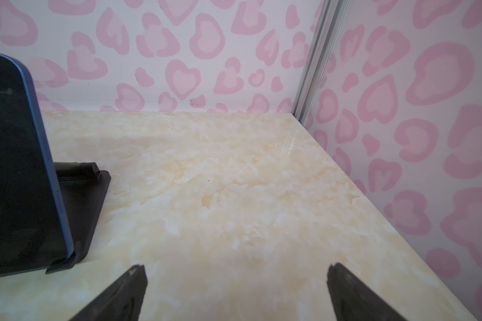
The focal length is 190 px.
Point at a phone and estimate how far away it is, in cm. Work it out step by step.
Location: (20, 236)
Edges: (21, 63), (21, 271)
Apparent size = 271 - 63 = 208 px
Real size ~ 14.5 cm
Depth = focal length * real size / apparent size = 190 * 14.5 / 208 = 13.2 cm
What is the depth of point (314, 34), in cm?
40.9
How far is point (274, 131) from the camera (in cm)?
40.0
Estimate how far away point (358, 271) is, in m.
0.200
